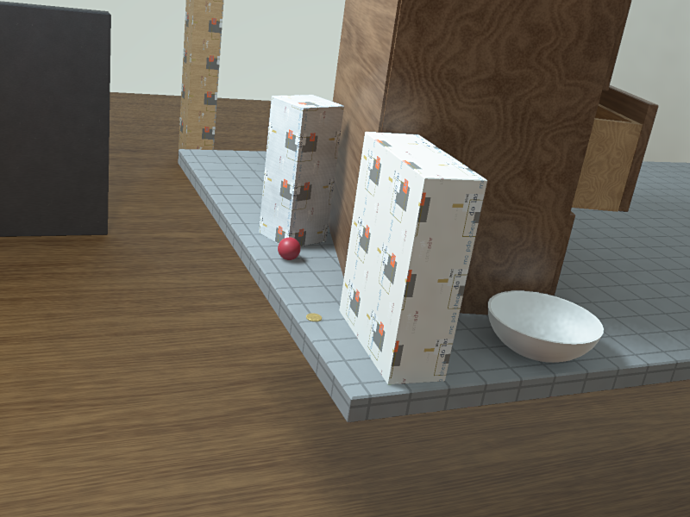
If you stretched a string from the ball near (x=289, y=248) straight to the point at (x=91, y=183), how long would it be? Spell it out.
One hundred ninety-three centimetres
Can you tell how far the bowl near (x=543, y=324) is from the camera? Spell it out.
Ninety-one centimetres
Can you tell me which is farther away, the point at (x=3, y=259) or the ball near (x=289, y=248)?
The point at (x=3, y=259)
